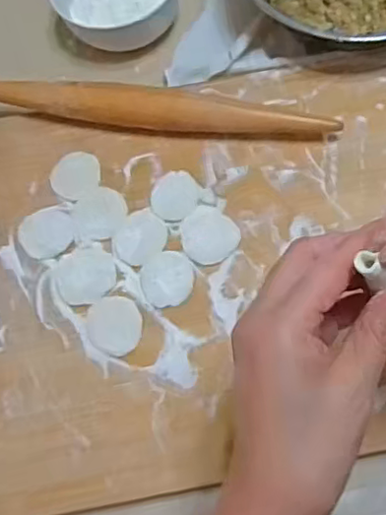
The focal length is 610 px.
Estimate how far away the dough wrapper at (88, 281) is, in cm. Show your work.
Endpoints: (53, 277), (116, 277)
True span ~ 4.7 cm
Span in pixels = 116 - 53 = 63 px
Depth = focal length * true span / span in pixels = 610 * 4.7 / 63 = 45.5 cm
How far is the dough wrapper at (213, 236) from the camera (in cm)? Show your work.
Endpoints: (187, 216), (229, 257)
True span ~ 4.3 cm
Span in pixels = sqrt((229 - 187)**2 + (257 - 216)**2) = 59 px
Depth = focal length * true span / span in pixels = 610 * 4.3 / 59 = 44.5 cm
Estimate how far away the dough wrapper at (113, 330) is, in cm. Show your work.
Endpoints: (115, 294), (115, 358)
True span ~ 4.5 cm
Span in pixels = 358 - 294 = 64 px
Depth = focal length * true span / span in pixels = 610 * 4.5 / 64 = 42.9 cm
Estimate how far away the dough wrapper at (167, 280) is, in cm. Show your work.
Endpoints: (167, 250), (167, 308)
True span ~ 4.3 cm
Span in pixels = 308 - 250 = 58 px
Depth = focal length * true span / span in pixels = 610 * 4.3 / 58 = 45.2 cm
